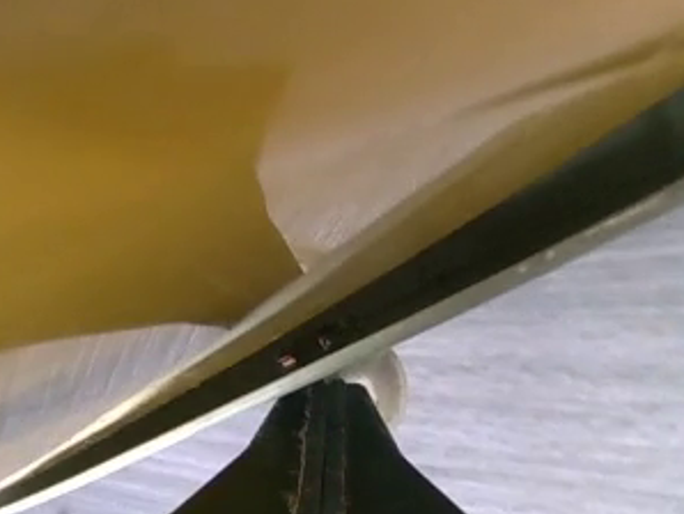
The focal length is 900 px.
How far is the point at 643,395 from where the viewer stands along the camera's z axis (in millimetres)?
188

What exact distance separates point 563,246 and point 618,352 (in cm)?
6.0

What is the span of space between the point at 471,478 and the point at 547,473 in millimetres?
24

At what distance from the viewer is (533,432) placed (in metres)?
0.212

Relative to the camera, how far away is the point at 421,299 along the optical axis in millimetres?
141

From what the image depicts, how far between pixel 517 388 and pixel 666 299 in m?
0.047

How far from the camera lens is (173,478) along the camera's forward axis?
1.100ft

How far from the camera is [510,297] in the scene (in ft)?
0.666

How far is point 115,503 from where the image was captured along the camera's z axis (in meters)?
0.377

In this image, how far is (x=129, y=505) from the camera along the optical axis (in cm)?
36.9

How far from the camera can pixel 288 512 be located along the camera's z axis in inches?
3.49

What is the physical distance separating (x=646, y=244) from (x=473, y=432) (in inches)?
2.85

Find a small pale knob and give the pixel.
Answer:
[386,393]

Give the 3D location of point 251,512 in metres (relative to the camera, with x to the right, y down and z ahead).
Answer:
(-0.009, 0.026, 0.089)

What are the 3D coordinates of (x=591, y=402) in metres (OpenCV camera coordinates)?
(0.055, 0.032, 0.198)
